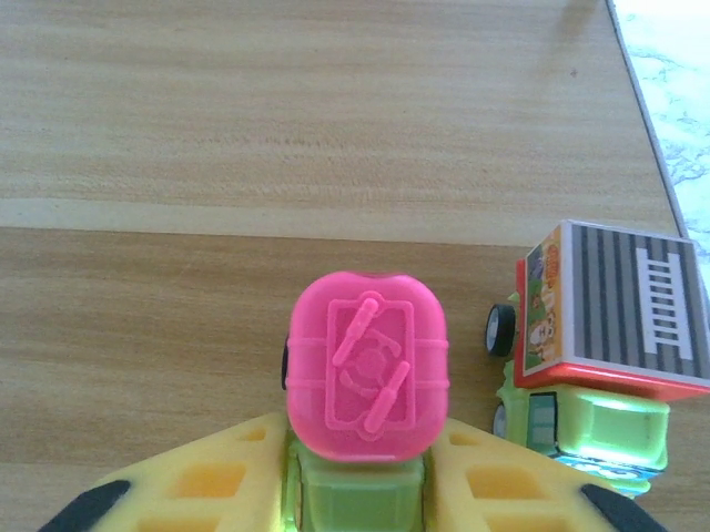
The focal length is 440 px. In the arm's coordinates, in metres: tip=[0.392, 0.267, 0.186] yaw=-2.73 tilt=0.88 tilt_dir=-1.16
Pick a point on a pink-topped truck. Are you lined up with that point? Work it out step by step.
Pink-topped truck: pixel (366, 366)
Where the gripper would land if lowered vertically: (357, 437)
Gap right in the image ≈ 0.001 m
Gap up in the image ≈ 0.007 m
Image right, in the arm's axes = (cos(yaw), sin(yaw)) = (cos(-2.73), sin(-2.73)) = (-0.916, -0.400)
Image up, in the arm's axes = (-sin(yaw), cos(yaw)) = (0.400, -0.916)
Move = gap right × image right + gap up × image up = 0.001 × (-0.916, -0.400) + 0.007 × (0.400, -0.916) = (0.002, -0.007) m
Target = tip + move = (0.392, 0.267) + (0.002, -0.007) = (0.394, 0.260) m
Distance to move = √(0.002² + (-0.007)²) = 0.007 m
Lined up (within 0.02 m)? 0.007 < 0.02, so yes
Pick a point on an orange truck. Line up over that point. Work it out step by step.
Orange truck: pixel (605, 345)
Where the gripper would land if lowered vertically: (357, 437)
Gap right in the image ≈ 0.043 m
Gap up in the image ≈ 0.013 m
Image right, in the arm's axes = (cos(yaw), sin(yaw)) = (cos(-2.73), sin(-2.73)) = (-0.916, -0.400)
Image up, in the arm's axes = (-sin(yaw), cos(yaw)) = (0.400, -0.916)
Move = gap right × image right + gap up × image up = 0.043 × (-0.916, -0.400) + 0.013 × (0.400, -0.916) = (-0.034, -0.029) m
Target = tip + move = (0.392, 0.267) + (-0.034, -0.029) = (0.358, 0.238) m
Distance to move = √((-0.034)² + (-0.029)²) = 0.045 m
Lined up before moving (within 0.02 m)? 0.045 ≥ 0.02, so no
